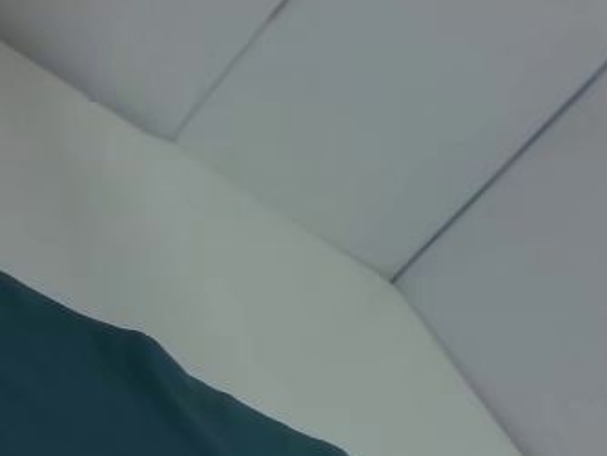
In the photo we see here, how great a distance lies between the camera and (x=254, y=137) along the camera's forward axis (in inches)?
45.81

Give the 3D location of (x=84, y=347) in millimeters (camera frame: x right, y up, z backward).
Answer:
(-123, -67, -617)

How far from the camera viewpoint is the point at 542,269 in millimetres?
1261

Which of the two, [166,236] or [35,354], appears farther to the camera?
[166,236]

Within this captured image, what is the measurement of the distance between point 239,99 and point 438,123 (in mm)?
247

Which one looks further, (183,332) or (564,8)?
(564,8)

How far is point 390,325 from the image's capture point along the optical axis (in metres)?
1.209

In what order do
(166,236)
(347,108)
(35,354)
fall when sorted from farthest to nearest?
(347,108)
(166,236)
(35,354)

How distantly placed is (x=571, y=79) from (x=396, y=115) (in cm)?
21.2

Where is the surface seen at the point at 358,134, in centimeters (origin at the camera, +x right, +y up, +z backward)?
(5.8, 10.0, -121.9)

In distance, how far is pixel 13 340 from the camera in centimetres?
56.0

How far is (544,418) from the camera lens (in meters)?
1.189

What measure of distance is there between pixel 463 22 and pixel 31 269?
66.6 cm

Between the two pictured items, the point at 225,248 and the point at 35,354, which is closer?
the point at 35,354

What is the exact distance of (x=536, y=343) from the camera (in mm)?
1228

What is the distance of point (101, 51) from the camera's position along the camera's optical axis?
3.400 feet

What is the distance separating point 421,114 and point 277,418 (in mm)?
563

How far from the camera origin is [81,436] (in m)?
0.536

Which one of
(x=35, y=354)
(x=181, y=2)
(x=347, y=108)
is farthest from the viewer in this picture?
(x=347, y=108)

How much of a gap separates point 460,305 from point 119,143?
0.494 m

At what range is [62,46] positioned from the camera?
3.337ft

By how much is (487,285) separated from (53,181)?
63.6 cm

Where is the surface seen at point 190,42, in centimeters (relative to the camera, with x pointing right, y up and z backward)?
(-10.8, 17.6, -106.8)
